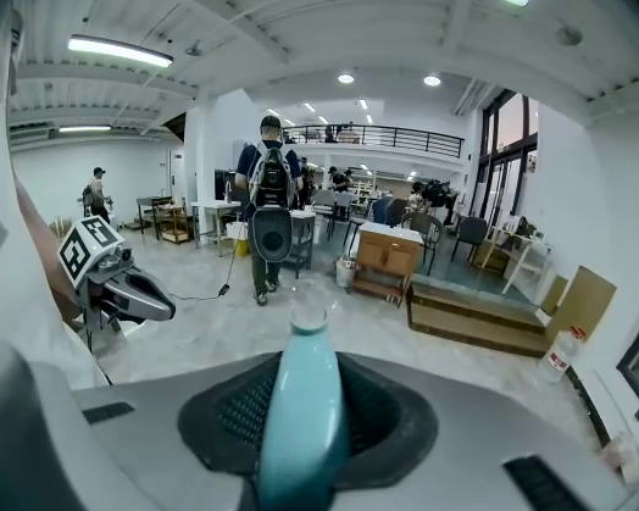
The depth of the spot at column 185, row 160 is 9.4 feet.
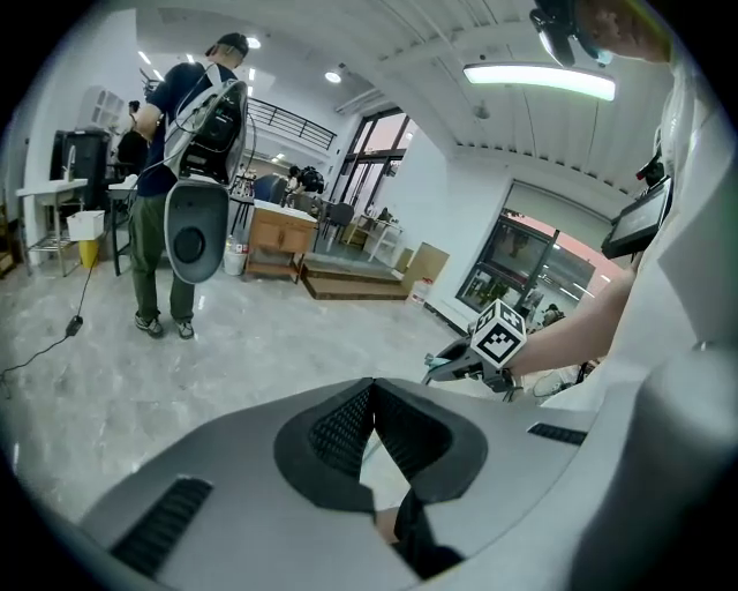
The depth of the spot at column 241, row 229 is 6.2 feet.
